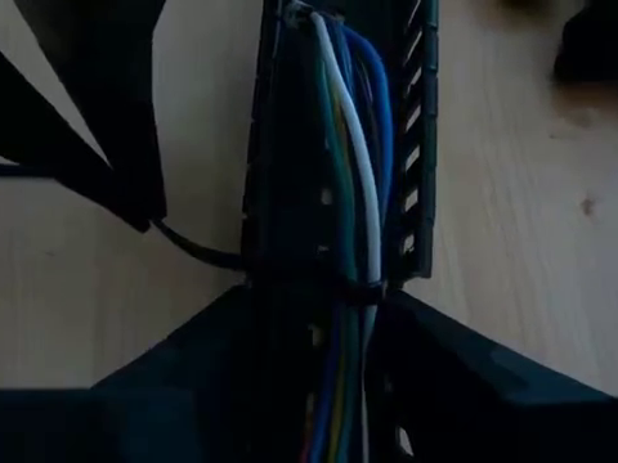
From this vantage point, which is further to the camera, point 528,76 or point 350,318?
point 528,76

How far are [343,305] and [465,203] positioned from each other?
74 mm

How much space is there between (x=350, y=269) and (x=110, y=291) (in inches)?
3.25

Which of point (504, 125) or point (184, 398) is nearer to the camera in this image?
point (184, 398)

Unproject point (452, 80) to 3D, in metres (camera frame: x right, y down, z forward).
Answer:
(0.051, -0.055, 0.155)

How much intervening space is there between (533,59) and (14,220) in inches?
7.56

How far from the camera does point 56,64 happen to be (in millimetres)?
77

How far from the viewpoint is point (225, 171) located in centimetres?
14.1

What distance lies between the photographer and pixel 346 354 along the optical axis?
3.65 inches

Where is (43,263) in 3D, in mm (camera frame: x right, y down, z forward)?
(-87, 10, 130)

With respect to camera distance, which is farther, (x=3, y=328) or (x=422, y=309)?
(x=3, y=328)

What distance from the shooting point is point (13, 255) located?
0.424ft

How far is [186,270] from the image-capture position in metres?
0.134

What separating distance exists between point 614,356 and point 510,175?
6.7cm

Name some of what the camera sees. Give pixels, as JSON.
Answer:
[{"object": "cables", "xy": [363, 153]}, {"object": "wires", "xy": [346, 247]}]

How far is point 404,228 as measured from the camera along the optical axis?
0.104 m

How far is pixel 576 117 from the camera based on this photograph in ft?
0.517

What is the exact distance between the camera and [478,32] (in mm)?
160
